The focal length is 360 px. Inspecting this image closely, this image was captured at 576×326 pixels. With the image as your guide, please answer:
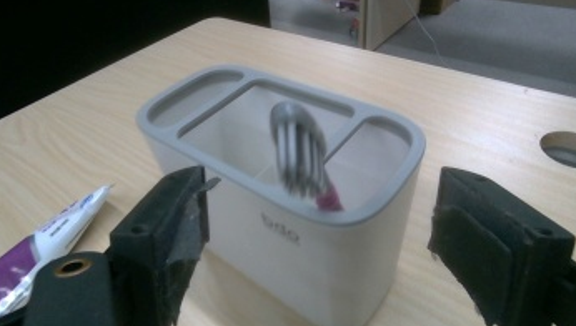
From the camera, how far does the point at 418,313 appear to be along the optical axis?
8.54 inches

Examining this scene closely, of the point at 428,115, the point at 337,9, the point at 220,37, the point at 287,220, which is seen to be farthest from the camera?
the point at 337,9

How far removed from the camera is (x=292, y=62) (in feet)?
1.54

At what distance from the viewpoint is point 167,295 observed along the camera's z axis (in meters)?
0.07

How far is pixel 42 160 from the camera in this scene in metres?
0.37

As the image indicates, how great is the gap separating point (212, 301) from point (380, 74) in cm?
31.5

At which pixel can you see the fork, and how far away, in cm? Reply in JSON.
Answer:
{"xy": [298, 155], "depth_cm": 8.4}

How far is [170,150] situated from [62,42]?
804mm

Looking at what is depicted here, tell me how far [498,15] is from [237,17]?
1.45 metres

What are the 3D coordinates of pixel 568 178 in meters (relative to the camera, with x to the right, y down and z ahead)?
(0.219, 0.012, 0.281)

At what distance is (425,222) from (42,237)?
0.28m

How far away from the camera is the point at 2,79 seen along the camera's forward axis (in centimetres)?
73.1

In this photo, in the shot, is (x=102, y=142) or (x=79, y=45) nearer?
(x=102, y=142)

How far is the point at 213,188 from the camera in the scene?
17.7 centimetres

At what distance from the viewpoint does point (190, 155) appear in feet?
0.56

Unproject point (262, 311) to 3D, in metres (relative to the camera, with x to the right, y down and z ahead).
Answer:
(-0.016, 0.094, 0.228)

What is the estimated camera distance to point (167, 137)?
18.3 centimetres

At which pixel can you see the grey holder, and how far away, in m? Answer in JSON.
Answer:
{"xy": [293, 240], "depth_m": 0.156}

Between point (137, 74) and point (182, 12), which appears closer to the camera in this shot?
point (137, 74)
